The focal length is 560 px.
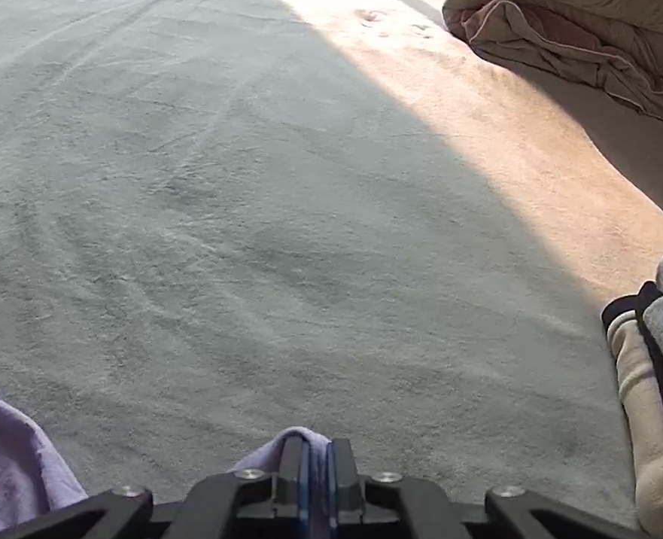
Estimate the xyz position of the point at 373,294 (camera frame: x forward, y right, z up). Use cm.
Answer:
(34.4, 2.6, -1.5)

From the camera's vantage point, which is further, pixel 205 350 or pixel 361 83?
pixel 361 83

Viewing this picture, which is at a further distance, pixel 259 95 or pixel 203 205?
pixel 259 95

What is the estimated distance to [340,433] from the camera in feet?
0.885

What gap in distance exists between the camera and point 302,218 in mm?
385

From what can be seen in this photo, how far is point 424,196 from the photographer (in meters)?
0.435

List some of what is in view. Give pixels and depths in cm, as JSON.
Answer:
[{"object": "rolled duvet", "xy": [600, 11], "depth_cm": 69.4}]

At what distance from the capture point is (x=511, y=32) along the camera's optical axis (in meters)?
0.746

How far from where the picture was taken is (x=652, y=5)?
0.664 metres

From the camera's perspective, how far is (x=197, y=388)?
272 mm

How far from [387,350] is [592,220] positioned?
10.61 inches

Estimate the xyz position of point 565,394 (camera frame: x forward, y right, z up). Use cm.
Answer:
(31.2, 14.2, -7.3)

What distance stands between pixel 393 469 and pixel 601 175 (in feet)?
1.403

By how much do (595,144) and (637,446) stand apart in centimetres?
42.5

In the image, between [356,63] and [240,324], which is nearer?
[240,324]

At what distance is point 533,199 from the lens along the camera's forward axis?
0.468 meters

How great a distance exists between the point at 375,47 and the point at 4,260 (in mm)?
529

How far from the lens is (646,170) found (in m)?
0.579
